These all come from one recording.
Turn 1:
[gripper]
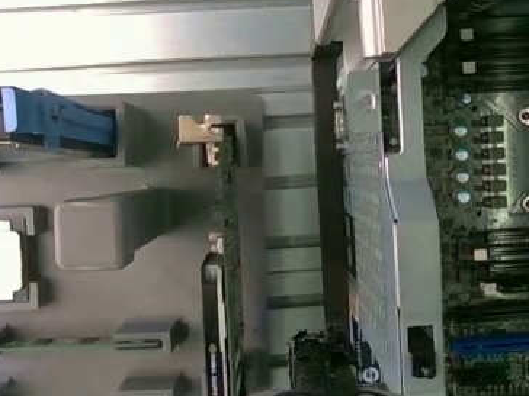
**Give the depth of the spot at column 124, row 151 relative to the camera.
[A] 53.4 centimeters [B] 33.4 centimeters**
[B] 33.4 centimeters

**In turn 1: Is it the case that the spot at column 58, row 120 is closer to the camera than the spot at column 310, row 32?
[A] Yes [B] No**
[A] Yes

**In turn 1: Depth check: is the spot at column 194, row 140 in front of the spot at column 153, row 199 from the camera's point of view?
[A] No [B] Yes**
[B] Yes

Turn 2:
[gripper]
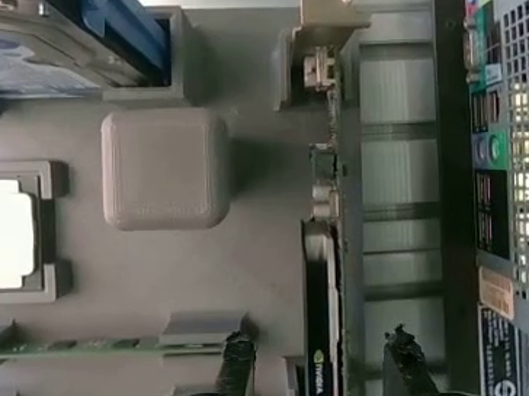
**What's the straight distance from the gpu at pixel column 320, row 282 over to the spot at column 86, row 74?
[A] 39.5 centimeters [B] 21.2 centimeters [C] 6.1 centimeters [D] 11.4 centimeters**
[D] 11.4 centimeters

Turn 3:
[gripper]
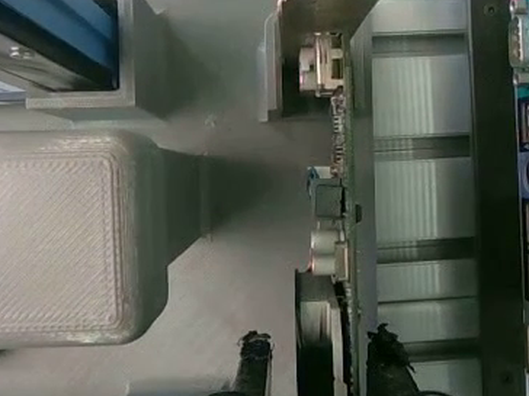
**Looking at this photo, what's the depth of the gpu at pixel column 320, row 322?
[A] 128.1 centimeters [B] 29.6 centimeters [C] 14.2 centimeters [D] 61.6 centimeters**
[C] 14.2 centimeters

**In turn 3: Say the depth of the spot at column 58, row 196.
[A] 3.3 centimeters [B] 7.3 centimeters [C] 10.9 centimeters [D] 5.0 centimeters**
[B] 7.3 centimeters

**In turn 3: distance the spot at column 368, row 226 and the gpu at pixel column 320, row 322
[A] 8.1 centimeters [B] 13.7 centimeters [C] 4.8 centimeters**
[A] 8.1 centimeters

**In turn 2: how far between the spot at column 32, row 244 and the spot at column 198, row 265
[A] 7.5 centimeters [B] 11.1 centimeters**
[A] 7.5 centimeters

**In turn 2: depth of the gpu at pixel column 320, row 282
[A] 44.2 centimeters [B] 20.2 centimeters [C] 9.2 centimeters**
[B] 20.2 centimeters

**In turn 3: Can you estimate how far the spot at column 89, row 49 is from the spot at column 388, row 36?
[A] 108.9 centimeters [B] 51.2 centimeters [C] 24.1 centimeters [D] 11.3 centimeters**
[D] 11.3 centimeters

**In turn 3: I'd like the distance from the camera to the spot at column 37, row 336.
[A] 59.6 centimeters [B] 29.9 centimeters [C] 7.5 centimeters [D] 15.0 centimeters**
[C] 7.5 centimeters

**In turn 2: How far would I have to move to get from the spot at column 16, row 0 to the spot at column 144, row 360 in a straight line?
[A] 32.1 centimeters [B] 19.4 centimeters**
[B] 19.4 centimeters

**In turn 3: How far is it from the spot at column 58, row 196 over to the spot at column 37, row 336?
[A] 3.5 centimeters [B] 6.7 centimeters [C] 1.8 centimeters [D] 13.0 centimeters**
[C] 1.8 centimeters

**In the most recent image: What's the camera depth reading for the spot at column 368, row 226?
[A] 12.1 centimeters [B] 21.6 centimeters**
[B] 21.6 centimeters

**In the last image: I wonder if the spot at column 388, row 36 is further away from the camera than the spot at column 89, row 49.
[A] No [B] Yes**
[B] Yes

